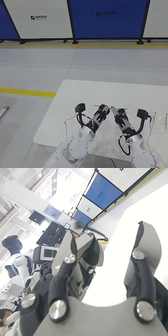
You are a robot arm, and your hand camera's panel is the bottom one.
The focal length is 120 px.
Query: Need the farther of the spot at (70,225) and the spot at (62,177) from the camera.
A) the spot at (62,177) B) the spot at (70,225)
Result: A
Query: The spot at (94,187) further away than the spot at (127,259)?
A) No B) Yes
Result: B
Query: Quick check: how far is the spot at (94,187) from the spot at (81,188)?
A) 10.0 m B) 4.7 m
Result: B
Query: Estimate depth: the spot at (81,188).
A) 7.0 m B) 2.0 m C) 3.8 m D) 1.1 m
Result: A
